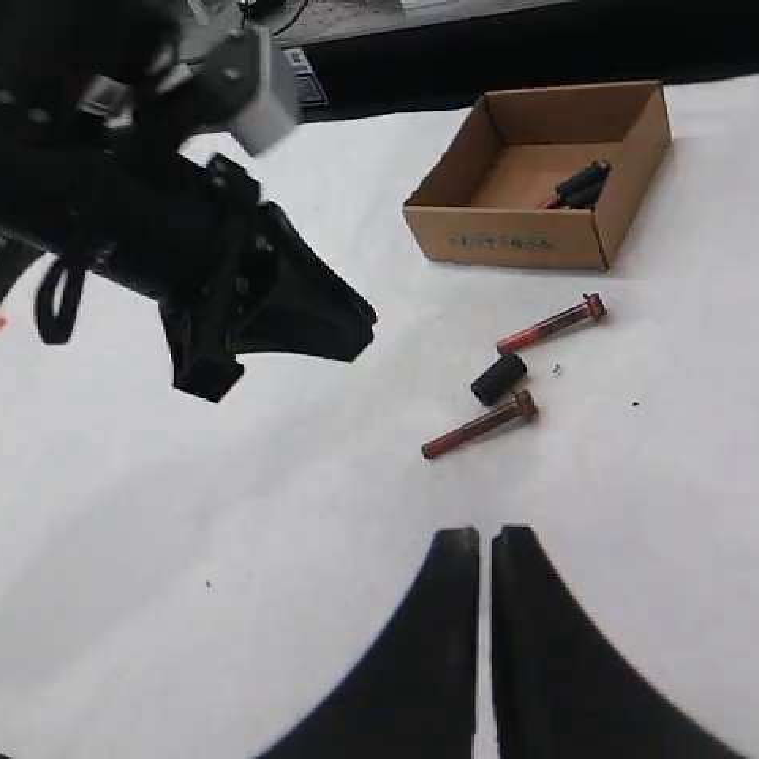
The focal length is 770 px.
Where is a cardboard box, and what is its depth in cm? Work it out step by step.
Position in the image: (511, 241)
Edge pixels: (424, 177), (653, 177)
Apparent span = 653 − 424 = 229 px
True span ≈ 16.8 cm
Depth = focal length × true span ÷ apparent span = 770 × 16.8 ÷ 229 = 56.5 cm
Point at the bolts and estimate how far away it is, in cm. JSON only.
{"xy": [479, 429], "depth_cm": 45.9}
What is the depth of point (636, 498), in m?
0.402
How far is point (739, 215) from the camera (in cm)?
51.8
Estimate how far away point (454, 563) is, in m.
0.096
